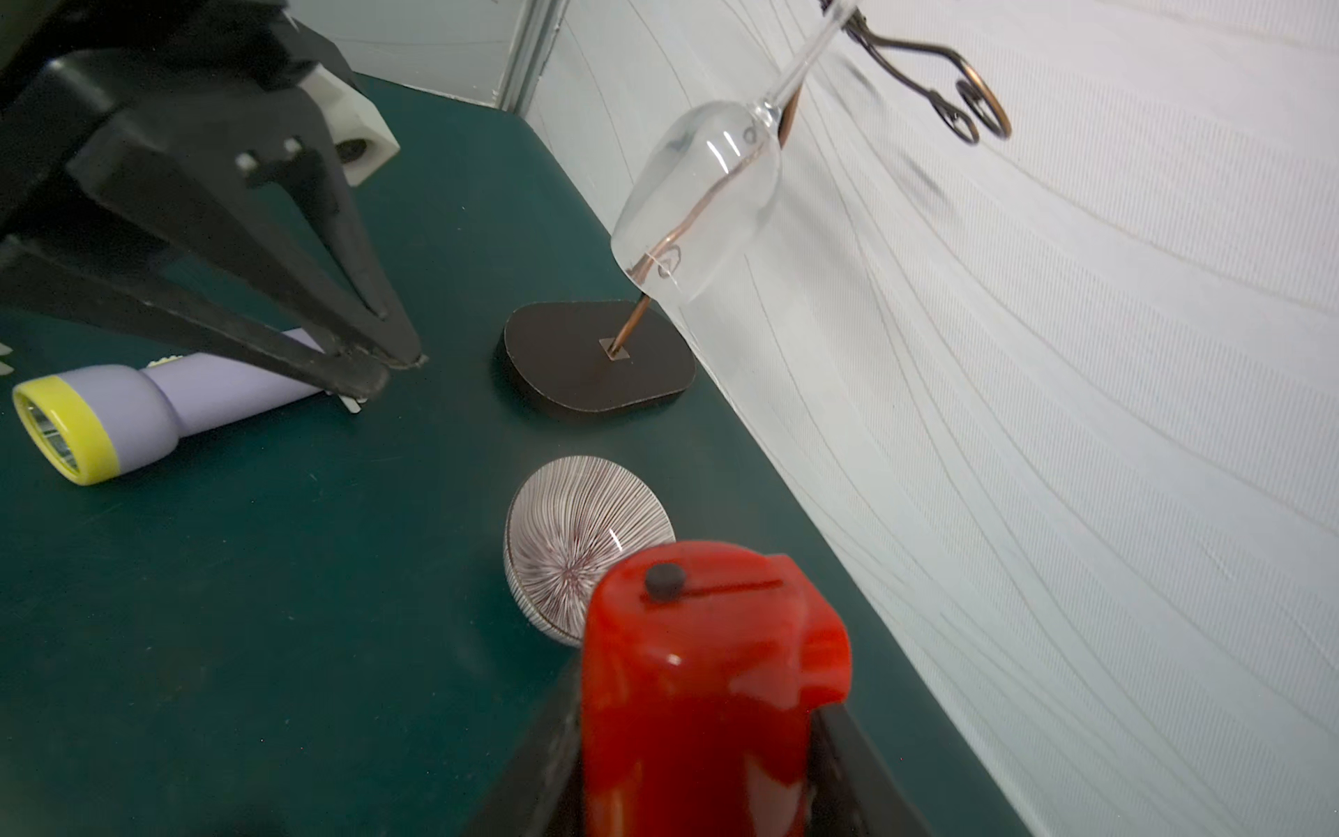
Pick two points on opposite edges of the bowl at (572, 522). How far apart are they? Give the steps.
Actual size ~ 11.0 cm
Edge pixels: (517, 602), (633, 474)
Size in pixels = sqrt((633 - 517)**2 + (602 - 474)**2) = 173 px
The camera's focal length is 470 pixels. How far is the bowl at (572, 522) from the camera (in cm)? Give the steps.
Distance = focal length * actual size / size in pixels = 470 * 11.0 / 173 = 29.9 cm
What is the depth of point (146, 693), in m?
0.193
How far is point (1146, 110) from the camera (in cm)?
31.8
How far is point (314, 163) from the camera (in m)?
0.117
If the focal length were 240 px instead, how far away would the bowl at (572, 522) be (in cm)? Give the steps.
Distance = focal length * actual size / size in pixels = 240 * 11.0 / 173 = 15.3 cm
